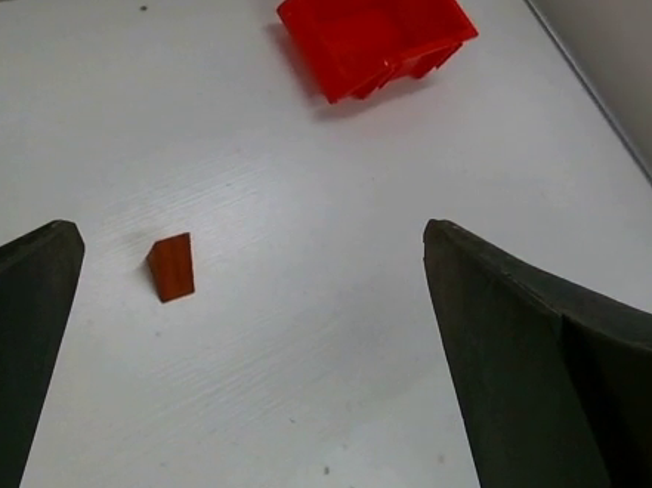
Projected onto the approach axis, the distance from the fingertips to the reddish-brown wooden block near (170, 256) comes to 15.2cm.
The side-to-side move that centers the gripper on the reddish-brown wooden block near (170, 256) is 7.3cm left.
